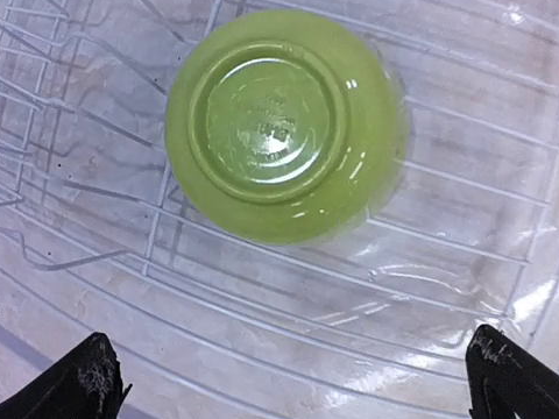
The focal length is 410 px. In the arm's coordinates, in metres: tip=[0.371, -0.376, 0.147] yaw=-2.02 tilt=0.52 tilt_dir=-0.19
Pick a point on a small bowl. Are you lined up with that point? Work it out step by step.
Small bowl: at (288, 122)
Spot straight below the gripper: (322, 255)
Error right in the picture: about -0.007 m
Error up in the picture: about 0.065 m
Picture right, in the arm's axes = (cos(yaw), sin(yaw)) = (cos(-2.02), sin(-2.02)) = (-0.434, -0.901)
Picture up, in the arm's axes = (-sin(yaw), cos(yaw)) = (0.901, -0.434)
Move = error right * picture right + error up * picture up = -0.007 * (-0.434, -0.901) + 0.065 * (0.901, -0.434) = (0.062, -0.022) m
New position = tip + move = (0.371, -0.376) + (0.062, -0.022) = (0.433, -0.398) m
Length of the move = sqrt(0.062^2 + (-0.022)^2) = 0.066 m
Lined up (within 0.02 m)? 0.066 >= 0.02, so no
